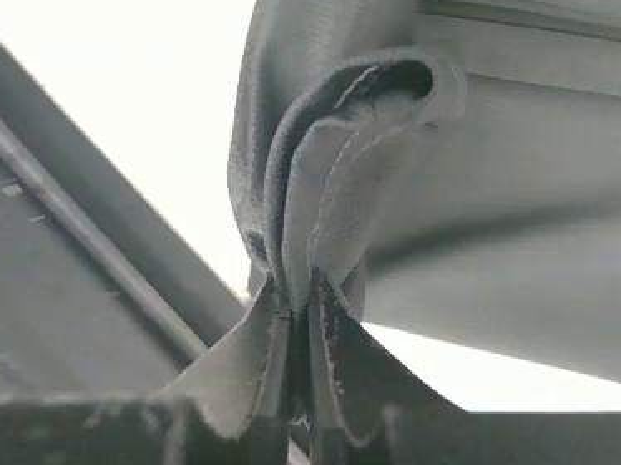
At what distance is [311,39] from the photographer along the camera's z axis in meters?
0.156

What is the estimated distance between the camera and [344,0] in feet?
0.518

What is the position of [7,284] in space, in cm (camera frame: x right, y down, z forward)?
(-11.8, 2.1, 24.8)

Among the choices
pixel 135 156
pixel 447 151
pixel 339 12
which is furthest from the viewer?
pixel 135 156

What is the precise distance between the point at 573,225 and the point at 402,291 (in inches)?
2.30

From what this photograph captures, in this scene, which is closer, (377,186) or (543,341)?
(377,186)

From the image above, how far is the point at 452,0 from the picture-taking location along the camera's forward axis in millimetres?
186

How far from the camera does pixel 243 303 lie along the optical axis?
235mm

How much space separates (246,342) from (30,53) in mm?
177

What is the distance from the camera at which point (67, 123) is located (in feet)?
0.759

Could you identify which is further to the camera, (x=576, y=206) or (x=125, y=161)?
(x=125, y=161)

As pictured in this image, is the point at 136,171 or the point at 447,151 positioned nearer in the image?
the point at 447,151

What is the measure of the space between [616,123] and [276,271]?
0.398ft

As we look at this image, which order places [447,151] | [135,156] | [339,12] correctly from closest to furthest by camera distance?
[339,12] < [447,151] < [135,156]

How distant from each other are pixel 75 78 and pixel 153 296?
85 mm

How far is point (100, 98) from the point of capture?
0.226 m

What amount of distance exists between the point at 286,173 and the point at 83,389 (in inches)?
6.06

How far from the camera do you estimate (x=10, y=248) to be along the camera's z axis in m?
0.244

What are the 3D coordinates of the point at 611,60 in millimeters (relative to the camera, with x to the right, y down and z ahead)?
(89, -51, 187)

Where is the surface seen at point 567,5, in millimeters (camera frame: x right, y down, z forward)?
(74, -66, 183)

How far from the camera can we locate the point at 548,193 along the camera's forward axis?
0.200 m

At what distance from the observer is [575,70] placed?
189mm

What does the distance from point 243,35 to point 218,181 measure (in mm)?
50
